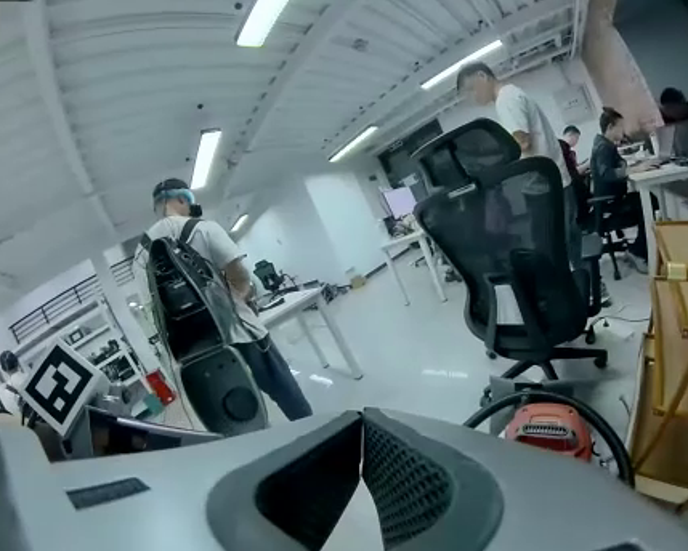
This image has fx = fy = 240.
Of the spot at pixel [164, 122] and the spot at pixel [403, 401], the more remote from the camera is the spot at pixel [164, 122].
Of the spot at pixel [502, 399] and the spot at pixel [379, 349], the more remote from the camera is the spot at pixel [379, 349].
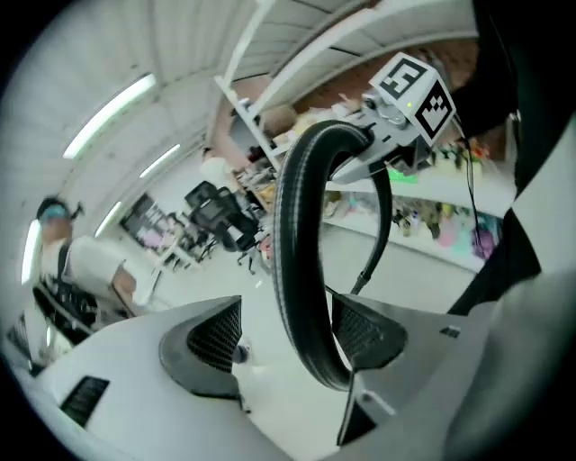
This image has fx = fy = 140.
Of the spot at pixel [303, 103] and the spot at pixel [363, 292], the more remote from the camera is the spot at pixel [303, 103].
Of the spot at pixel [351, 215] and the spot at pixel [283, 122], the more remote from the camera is the spot at pixel [283, 122].
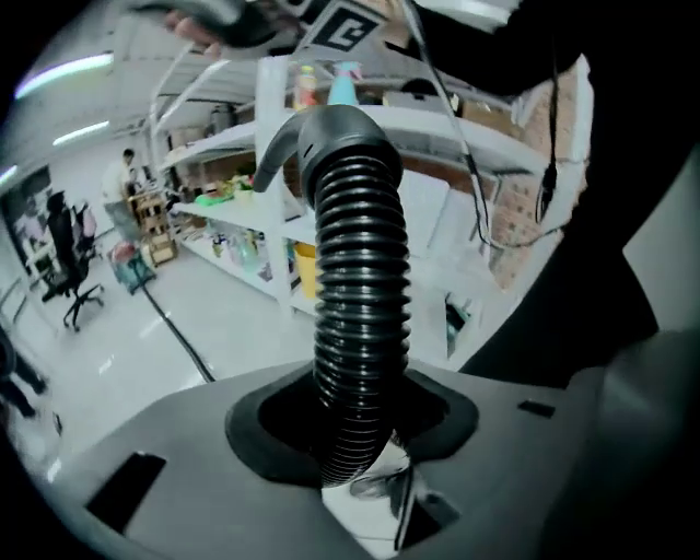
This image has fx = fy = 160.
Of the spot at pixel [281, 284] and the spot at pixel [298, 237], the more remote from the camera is the spot at pixel [281, 284].
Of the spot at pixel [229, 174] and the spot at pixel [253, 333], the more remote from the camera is the spot at pixel [229, 174].
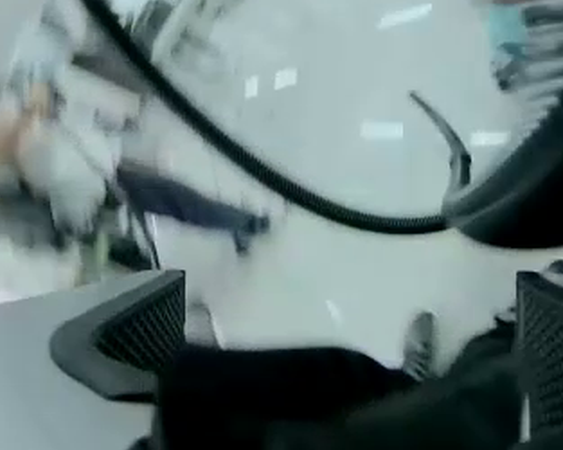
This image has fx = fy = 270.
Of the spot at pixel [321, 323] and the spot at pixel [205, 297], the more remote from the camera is the spot at pixel [205, 297].
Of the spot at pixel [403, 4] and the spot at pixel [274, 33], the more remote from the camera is the spot at pixel [274, 33].
